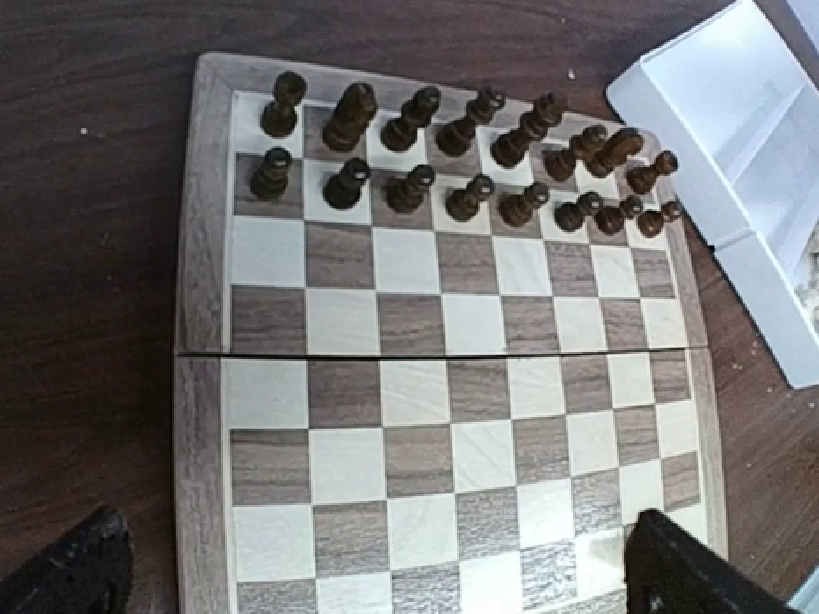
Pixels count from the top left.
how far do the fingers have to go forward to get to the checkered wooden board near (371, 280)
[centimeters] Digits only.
16.1
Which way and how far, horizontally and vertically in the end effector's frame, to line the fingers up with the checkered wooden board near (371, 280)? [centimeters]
left: 0.4, then down: 3.1
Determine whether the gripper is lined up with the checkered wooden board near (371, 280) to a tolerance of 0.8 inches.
Nope.
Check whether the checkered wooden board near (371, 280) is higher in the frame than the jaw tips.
Yep.
